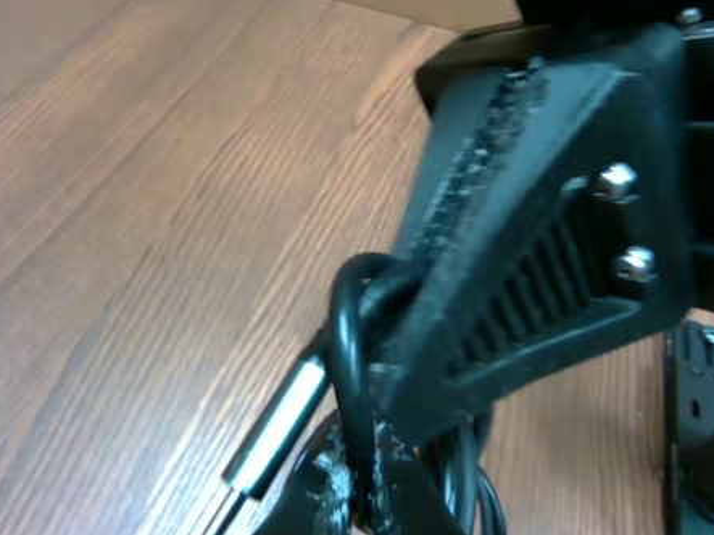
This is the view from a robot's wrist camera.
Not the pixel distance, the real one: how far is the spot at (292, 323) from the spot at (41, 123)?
Just about 14.8 inches.
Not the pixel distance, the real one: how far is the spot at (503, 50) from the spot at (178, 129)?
Just about 20.9 inches.
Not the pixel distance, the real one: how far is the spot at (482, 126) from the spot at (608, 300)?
Just about 1.9 inches.
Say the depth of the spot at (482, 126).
4.4 inches or so.
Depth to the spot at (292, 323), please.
Approximately 18.2 inches.
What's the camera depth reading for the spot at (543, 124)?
It's about 3.8 inches away.
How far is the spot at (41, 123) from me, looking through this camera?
I'd estimate 22.8 inches.
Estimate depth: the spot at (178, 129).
Looks like 23.2 inches.
